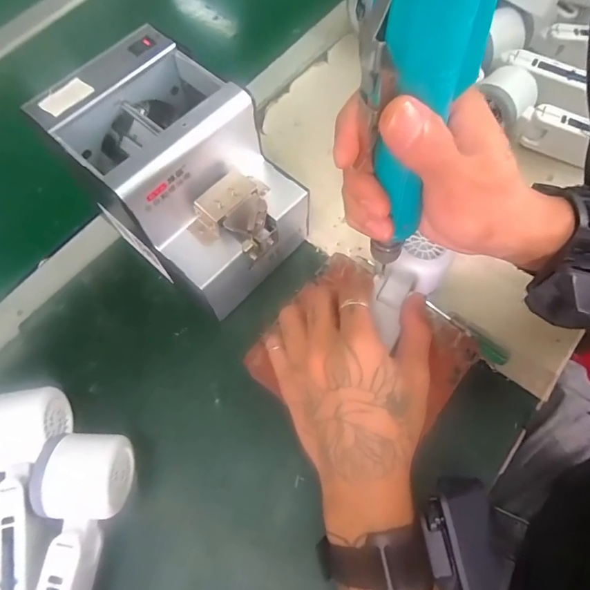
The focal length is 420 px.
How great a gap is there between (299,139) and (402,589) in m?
0.425

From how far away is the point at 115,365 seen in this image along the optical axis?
387mm

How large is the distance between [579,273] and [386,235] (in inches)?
4.58

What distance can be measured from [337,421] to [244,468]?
4.65 inches

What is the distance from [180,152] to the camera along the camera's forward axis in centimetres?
29.4

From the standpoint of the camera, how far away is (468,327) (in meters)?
0.375

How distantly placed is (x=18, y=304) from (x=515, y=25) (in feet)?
1.916

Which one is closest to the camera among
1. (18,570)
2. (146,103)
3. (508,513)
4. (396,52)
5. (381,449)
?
(396,52)

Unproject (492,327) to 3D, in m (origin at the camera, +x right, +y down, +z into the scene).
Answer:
(0.176, 0.029, 0.379)

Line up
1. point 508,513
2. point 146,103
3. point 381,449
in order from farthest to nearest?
1. point 508,513
2. point 146,103
3. point 381,449

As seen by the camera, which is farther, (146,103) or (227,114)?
(146,103)

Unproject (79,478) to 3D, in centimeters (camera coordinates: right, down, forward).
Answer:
(-15.9, 13.5, 31.3)

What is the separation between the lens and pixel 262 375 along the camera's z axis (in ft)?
1.094

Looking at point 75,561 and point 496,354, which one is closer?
point 75,561

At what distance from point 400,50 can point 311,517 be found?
0.312m

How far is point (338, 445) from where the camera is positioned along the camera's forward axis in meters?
0.267

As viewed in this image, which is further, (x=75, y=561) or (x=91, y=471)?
(x=91, y=471)

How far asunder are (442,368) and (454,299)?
8.3cm

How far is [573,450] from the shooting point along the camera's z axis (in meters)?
0.464

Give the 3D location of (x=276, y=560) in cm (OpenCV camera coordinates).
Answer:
(-1.4, 20.0, 32.0)

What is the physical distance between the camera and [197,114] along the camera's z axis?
298 mm

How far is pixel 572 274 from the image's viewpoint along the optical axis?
9.74 inches

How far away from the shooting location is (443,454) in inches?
13.20
